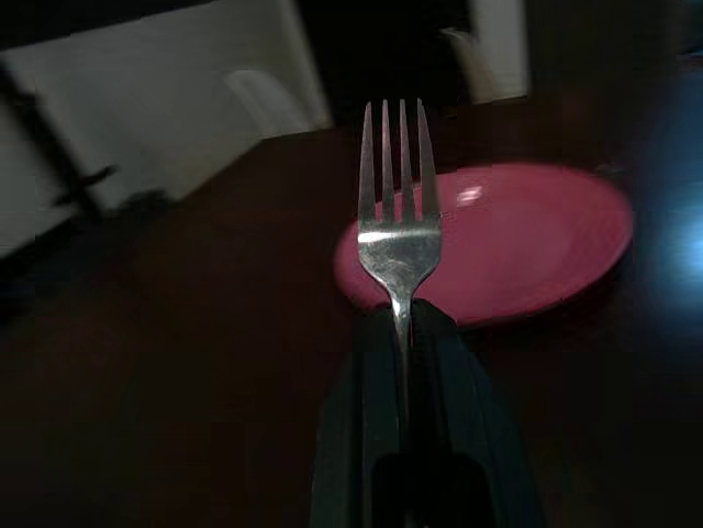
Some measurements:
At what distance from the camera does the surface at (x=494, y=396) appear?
3.0 in
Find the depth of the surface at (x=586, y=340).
9.2 in
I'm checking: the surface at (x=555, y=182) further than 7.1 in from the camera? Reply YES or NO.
YES
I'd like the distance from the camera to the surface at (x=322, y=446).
2.8 in
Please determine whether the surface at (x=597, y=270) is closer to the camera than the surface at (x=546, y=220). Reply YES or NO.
YES
